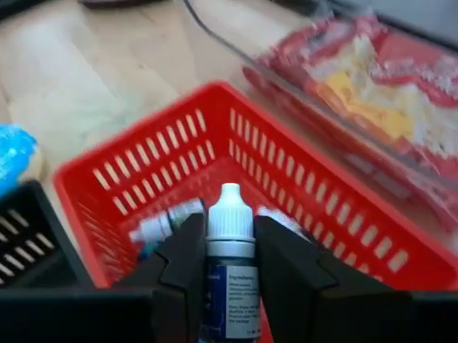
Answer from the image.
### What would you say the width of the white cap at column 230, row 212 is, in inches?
0.5 inches

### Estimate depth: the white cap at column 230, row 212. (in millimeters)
93 millimeters

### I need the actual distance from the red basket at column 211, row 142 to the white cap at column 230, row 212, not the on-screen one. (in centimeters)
11.9 centimeters

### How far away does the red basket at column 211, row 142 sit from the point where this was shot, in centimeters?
20.7 centimeters

